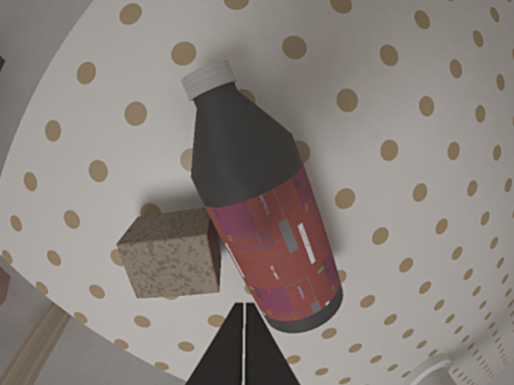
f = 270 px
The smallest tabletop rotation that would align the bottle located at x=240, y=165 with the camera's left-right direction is 68°.
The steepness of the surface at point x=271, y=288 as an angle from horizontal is 24°.
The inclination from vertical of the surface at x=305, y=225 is 54°.
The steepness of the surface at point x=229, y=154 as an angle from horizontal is 30°.
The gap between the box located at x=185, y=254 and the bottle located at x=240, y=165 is 0.4cm.
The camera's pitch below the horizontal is 72°.
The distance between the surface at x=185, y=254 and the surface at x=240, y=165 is 7.0cm.
